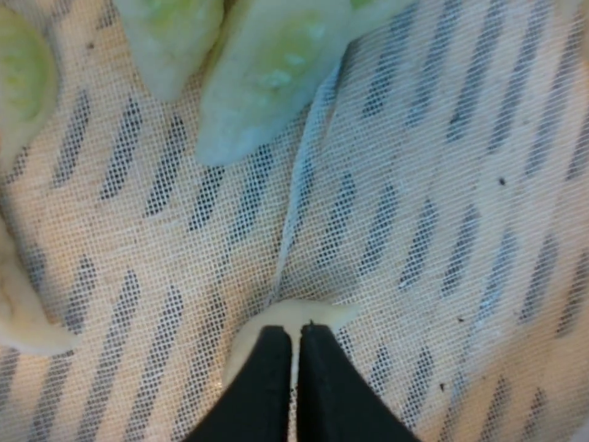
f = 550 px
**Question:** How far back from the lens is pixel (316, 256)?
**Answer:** It's about 177mm away.

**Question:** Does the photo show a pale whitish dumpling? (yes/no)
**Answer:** yes

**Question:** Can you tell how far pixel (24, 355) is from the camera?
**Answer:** I'd say 168mm.

